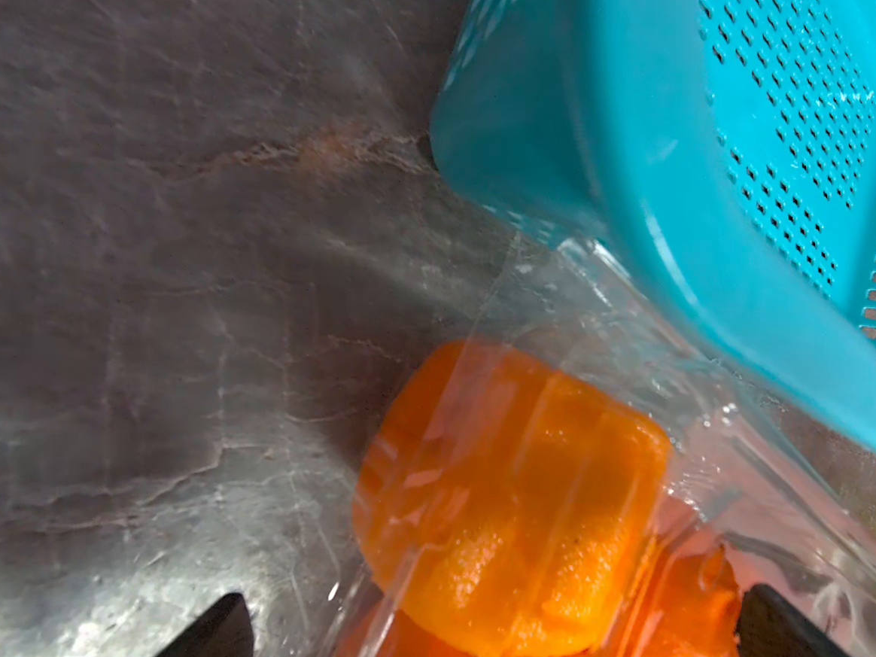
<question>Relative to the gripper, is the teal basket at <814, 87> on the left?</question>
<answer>No.</answer>
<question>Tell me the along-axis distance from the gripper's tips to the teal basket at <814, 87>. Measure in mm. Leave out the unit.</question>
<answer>224</answer>
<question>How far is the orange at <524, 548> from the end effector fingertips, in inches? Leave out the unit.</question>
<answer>0.6</answer>
